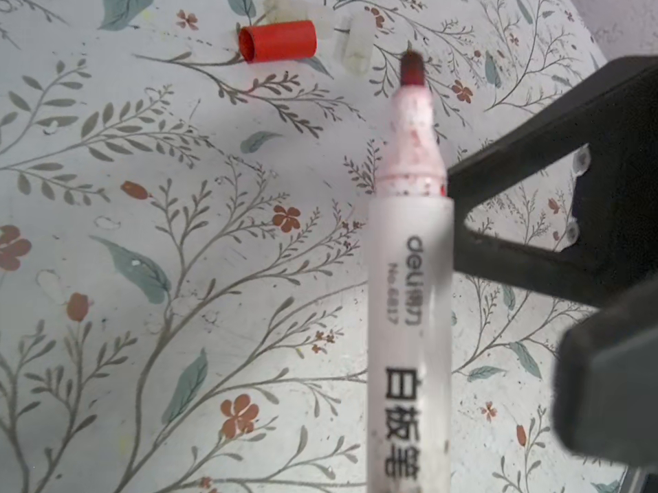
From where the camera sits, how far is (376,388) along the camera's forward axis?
0.08 meters

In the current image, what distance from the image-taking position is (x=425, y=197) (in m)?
0.08

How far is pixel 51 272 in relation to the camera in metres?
0.18

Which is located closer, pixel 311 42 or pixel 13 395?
pixel 13 395

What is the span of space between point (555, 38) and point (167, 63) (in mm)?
366

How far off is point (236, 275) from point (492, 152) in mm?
131

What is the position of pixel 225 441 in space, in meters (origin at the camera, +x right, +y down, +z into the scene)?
(-0.038, 0.070, 0.181)

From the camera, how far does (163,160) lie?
0.22 m

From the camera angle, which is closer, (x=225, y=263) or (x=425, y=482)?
(x=425, y=482)

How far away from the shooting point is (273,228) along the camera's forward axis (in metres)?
0.23

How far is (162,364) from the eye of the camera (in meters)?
0.18

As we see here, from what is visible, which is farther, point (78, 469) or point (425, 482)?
point (78, 469)

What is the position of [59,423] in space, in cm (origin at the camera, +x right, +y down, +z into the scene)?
(-8.6, 5.5, 16.5)

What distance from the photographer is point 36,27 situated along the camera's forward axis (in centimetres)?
21.9

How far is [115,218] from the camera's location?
0.656 ft

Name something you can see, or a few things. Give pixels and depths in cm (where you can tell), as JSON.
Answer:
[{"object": "red cap", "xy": [277, 42], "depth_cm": 25.3}, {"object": "clear caps", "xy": [359, 42]}, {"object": "white pen", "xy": [408, 316], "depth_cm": 7.8}]

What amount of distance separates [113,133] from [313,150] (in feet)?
0.29

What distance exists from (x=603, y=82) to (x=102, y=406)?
0.604ft
